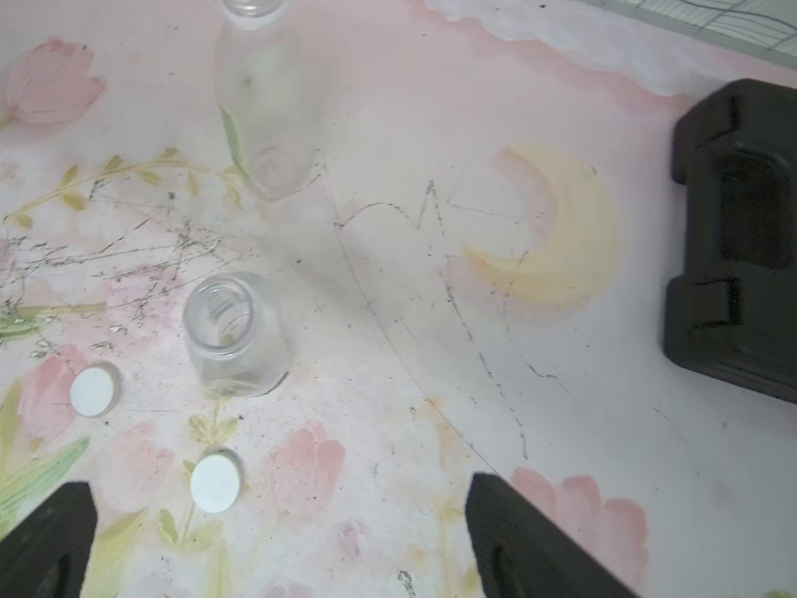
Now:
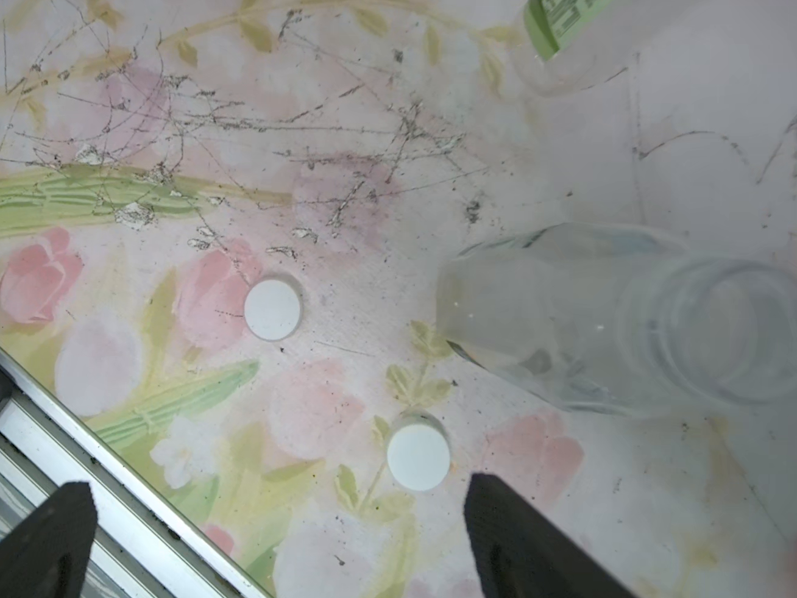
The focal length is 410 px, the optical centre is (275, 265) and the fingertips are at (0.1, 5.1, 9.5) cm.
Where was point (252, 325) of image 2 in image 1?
[77, 407]
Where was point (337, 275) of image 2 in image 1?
[144, 354]
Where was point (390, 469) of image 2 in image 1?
[196, 502]
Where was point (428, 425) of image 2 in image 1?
[219, 456]
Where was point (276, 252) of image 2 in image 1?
[97, 347]
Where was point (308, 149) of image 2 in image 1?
[115, 268]
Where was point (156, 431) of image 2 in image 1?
[7, 519]
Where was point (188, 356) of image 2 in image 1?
[32, 446]
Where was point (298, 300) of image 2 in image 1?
[112, 380]
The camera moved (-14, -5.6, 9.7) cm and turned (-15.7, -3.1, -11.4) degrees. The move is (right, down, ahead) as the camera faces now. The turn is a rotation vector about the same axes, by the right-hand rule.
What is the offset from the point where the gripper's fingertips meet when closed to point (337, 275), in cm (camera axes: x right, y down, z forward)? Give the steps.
In image 1: (144, 354)
Lens distortion: small
With the camera's turn undone = (144, 354) rotated by (15.7, 3.1, 11.4) degrees = (166, 216)
Disparity in x = 166 − 337 = -171 px
Pixels from centre = 166 − 275 = -109 px
Depth = (focal length × move right − pixels from centre × move ahead) / disparity = (410 × (-14) − (-109) × 9.7) / (-171) = (-5740 − (-1057.3)) / (-171) = -4682.7 / (-171) = 27.4 cm
Right of the camera = (x − centre x) × depth / focal length = (337 − 275) × 27.4 / 410 = 4.1 cm
Down from the camera = (y − centre y) × depth / focal length = (275 − 265) × 27.4 / 410 = 0.7 cm
Offset = (right, down, depth) − fingertips = (4.1, 0.7, 27.4) − (0.1, 5.1, 9.5) = (4.0, -4.4, 17.9) cm
Would the fingertips close on that exact spot? no
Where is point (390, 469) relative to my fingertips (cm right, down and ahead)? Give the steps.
In image 1: (196, 502)
Lens distortion: small
With the camera's turn undone = (196, 502) rotated by (15.7, 3.1, 11.4) degrees = (196, 354)
Disparity in x = 196 − 390 = -194 px
Pixels from centre = 196 − 275 = -79 px
Depth = (focal length × move right − pixels from centre × move ahead) / disparity = (410 × (-14) − (-79) × 9.7) / (-194) = (-5740 − (-766.3)) / (-194) = -4973.7 / (-194) = 25.6 cm
Right of the camera ≈ 7.2 cm
Down from the camera ≈ 11.9 cm
Offset = (right, down, depth) − fingertips = (7.2, 11.9, 25.6) − (0.1, 5.1, 9.5) = (7.1, 6.8, 16.1) cm
Would the fingertips close on that exact spot? no
